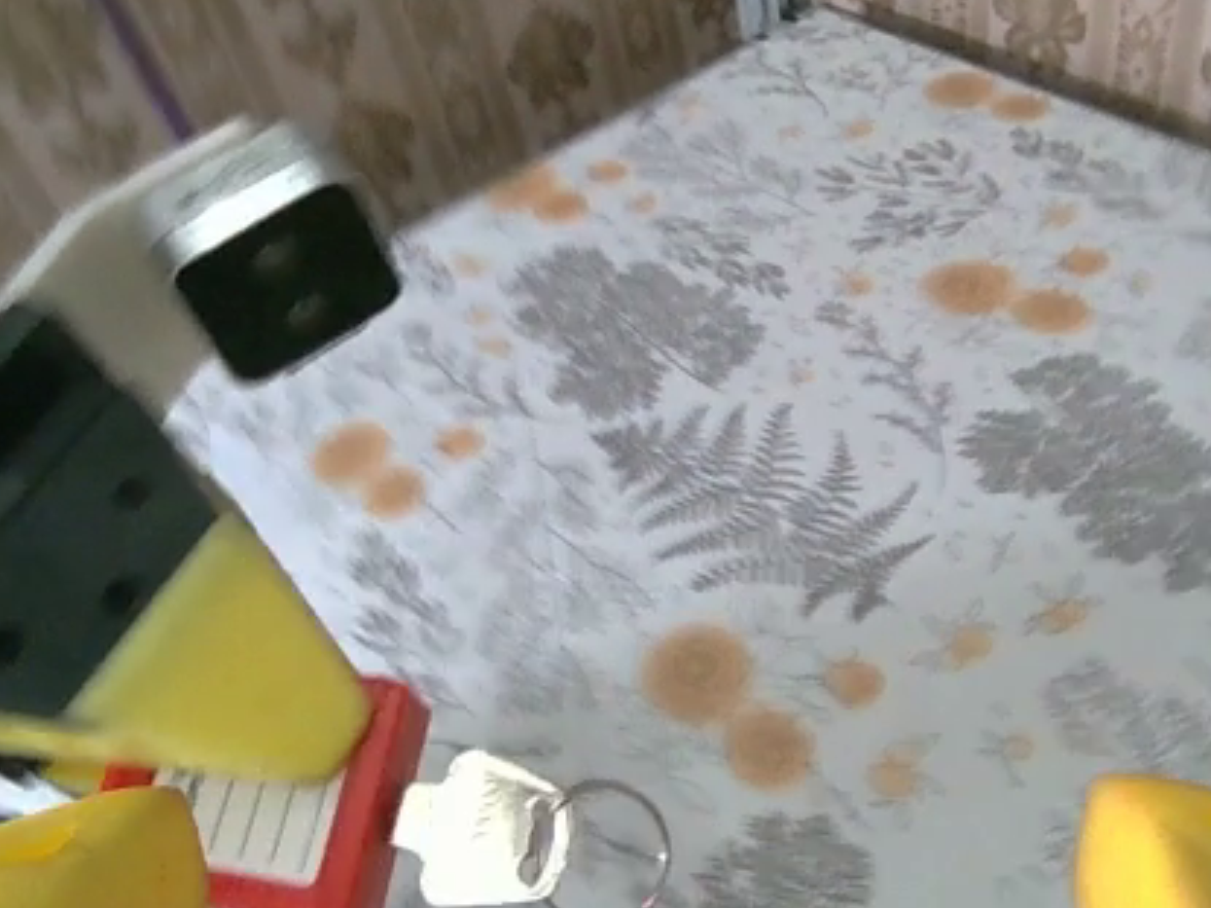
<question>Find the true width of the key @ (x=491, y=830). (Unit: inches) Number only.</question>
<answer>1.1</answer>
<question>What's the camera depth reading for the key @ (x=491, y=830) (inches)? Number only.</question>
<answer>6.8</answer>
